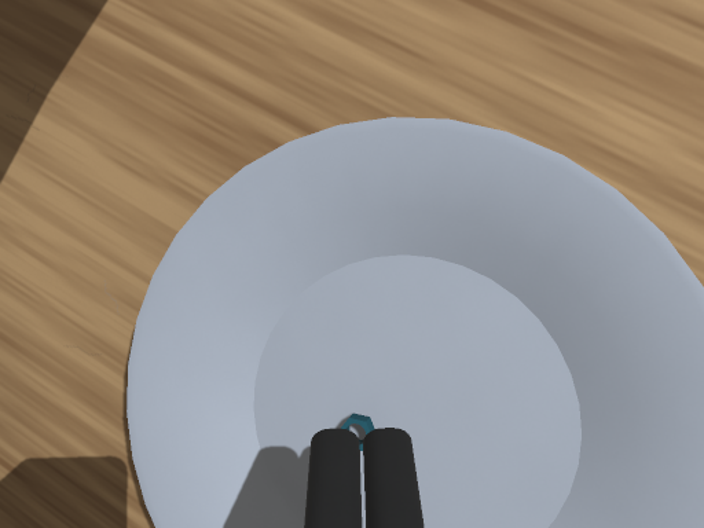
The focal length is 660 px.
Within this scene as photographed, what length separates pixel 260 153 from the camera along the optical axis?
0.214 m

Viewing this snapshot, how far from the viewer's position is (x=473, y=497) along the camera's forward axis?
0.199 metres

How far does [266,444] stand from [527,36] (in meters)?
0.151

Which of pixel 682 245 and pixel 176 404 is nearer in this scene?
pixel 682 245

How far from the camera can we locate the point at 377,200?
7.57 inches

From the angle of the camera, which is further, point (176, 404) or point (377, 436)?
point (176, 404)

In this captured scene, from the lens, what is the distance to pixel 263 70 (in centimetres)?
21.1

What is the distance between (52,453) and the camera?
0.250m

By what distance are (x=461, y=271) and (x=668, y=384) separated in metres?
0.063

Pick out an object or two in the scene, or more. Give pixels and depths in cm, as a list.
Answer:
- plate [422, 336]: 19.9 cm
- nut [360, 421]: 20.2 cm

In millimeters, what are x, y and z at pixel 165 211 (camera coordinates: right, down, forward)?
(-64, -18, 226)

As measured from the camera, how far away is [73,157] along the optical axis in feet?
0.771

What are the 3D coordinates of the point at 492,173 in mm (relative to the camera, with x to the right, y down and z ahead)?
(38, -24, 178)

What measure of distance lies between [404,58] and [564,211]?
0.067 metres

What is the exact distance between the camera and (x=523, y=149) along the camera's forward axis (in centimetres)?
17.3

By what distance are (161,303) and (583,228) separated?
12.9 centimetres

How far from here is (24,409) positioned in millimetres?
252

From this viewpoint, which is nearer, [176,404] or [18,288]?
[176,404]
